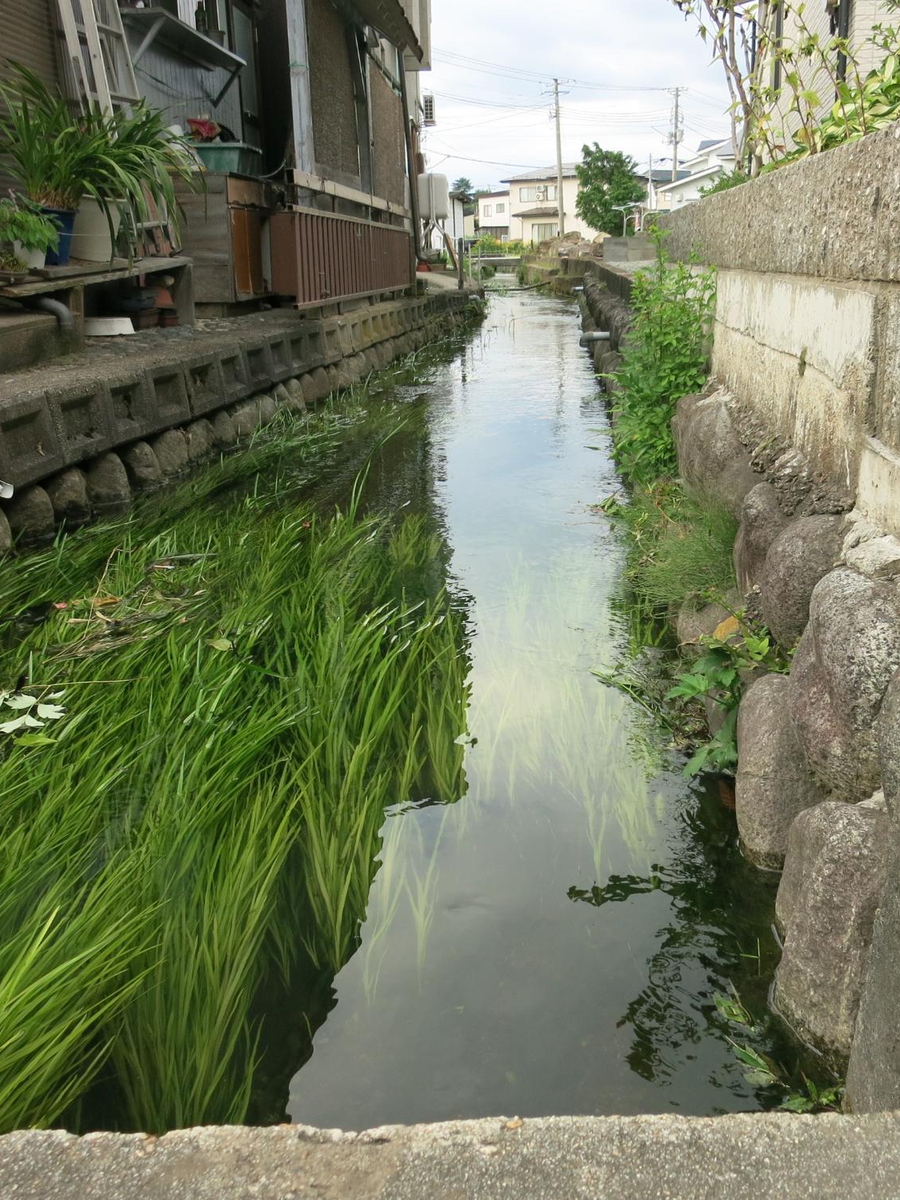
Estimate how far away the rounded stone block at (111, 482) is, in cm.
597.3
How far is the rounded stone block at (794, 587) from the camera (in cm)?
301.0
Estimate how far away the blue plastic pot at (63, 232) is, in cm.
717.2
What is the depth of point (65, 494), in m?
5.594
